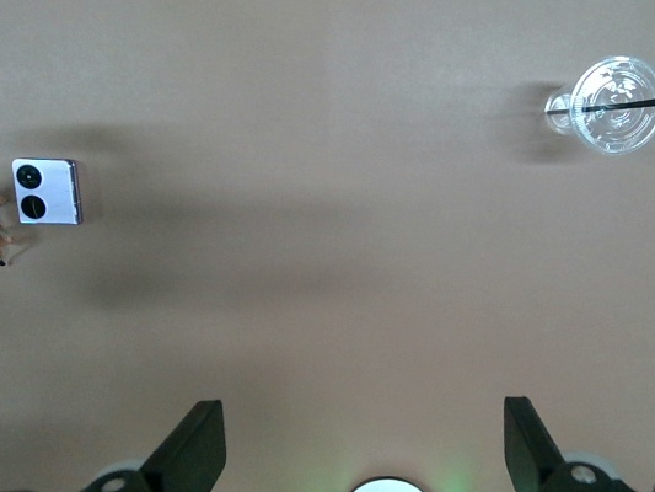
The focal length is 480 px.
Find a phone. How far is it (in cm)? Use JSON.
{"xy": [47, 182], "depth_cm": 61.4}
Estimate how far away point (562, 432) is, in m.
0.716
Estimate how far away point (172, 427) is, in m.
0.709
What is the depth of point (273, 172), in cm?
62.9
